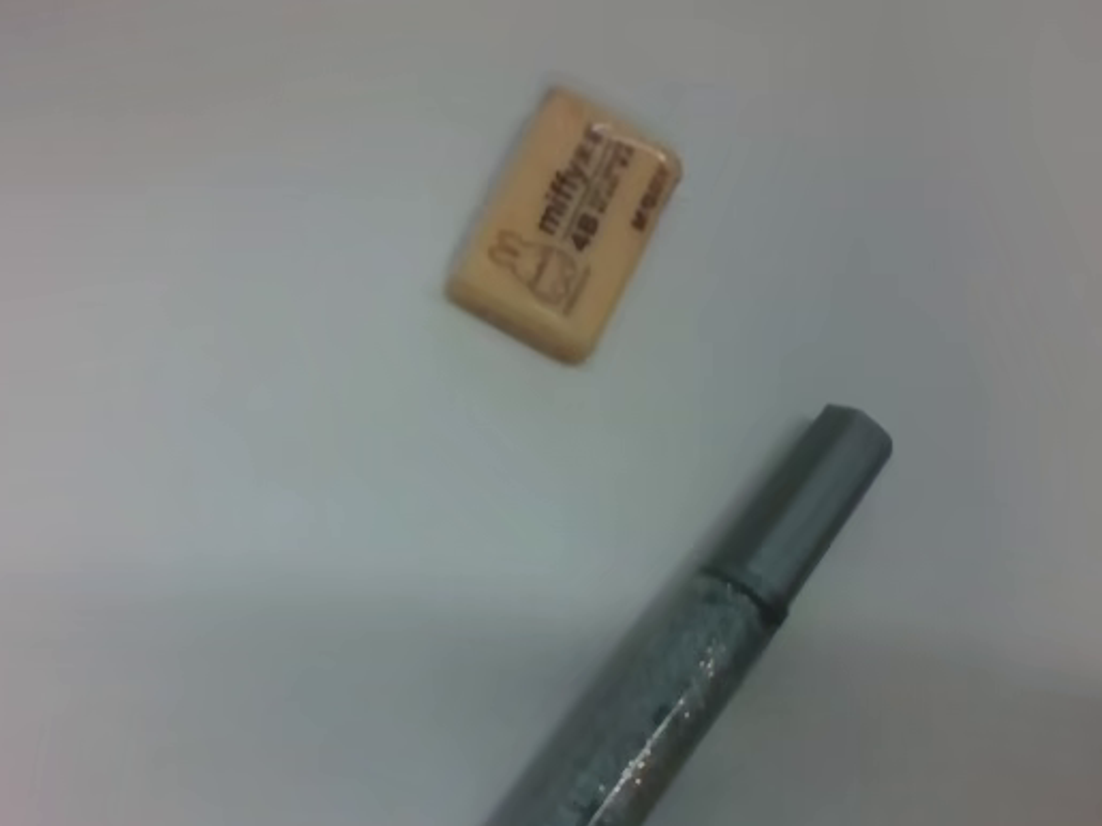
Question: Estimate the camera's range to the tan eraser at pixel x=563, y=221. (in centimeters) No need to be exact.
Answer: About 18 centimetres

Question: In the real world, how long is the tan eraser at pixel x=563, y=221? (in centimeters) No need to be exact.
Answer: About 3 centimetres

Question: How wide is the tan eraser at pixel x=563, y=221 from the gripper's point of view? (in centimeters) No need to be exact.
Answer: About 2 centimetres

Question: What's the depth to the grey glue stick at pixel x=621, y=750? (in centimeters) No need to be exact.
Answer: About 17 centimetres

